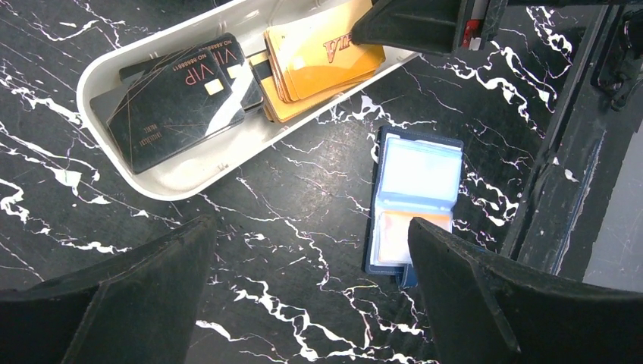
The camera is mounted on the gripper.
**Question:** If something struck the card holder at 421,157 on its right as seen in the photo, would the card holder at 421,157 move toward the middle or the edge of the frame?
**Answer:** the middle

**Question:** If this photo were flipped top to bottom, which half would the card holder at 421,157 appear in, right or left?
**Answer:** right

